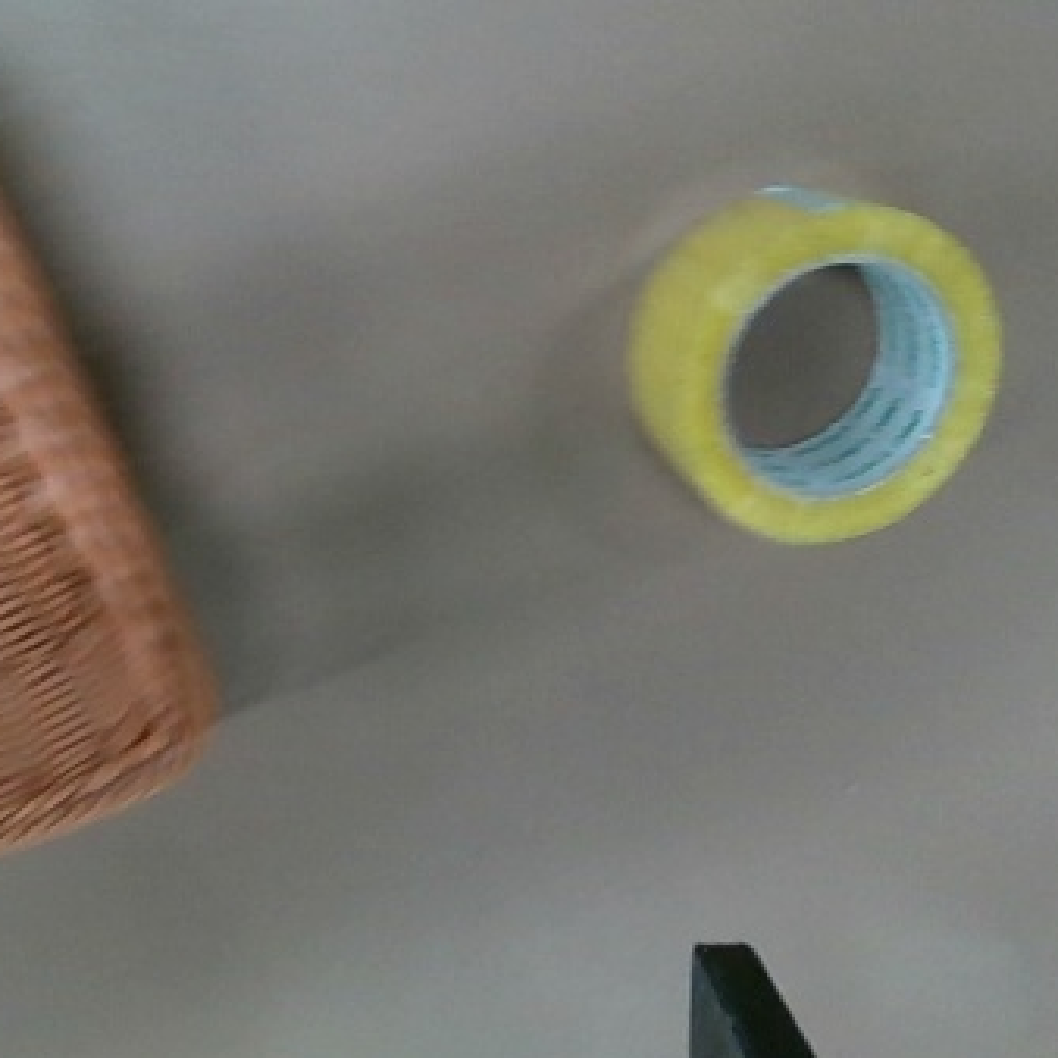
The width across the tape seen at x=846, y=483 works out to 11 cm.
